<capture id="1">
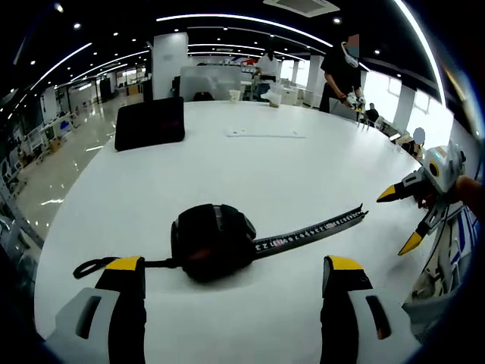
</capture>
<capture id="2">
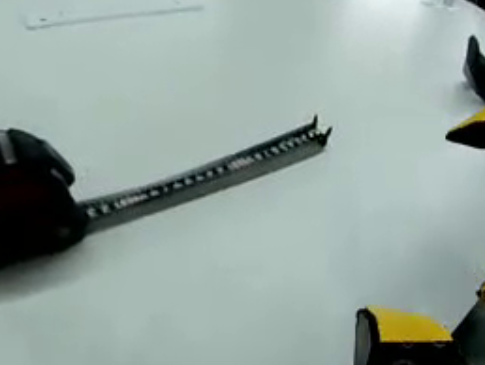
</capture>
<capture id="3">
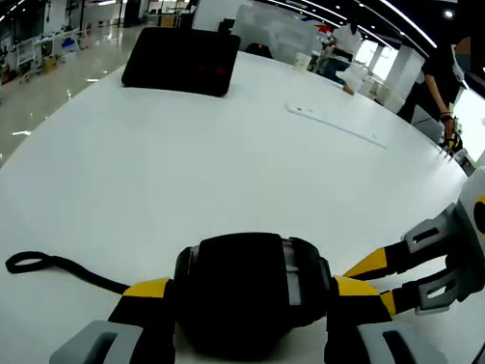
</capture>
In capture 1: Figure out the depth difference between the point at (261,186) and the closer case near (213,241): Something like 186 mm.
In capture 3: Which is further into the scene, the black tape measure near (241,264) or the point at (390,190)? That would be the point at (390,190).
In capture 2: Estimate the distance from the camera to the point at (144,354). Somewhere near 215 mm.
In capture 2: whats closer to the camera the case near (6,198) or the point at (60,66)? The case near (6,198) is nearer.
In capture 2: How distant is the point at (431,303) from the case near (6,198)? They're about 312 mm apart.
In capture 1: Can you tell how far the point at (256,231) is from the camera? 234 mm from the camera.
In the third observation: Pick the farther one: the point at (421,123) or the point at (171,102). The point at (421,123), by depth.
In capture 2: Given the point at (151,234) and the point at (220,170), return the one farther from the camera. The point at (220,170), it's more distant.
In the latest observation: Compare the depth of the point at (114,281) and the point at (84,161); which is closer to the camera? The point at (114,281) sits closer.
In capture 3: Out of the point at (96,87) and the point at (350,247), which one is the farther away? The point at (96,87).
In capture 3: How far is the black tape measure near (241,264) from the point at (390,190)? 362 mm
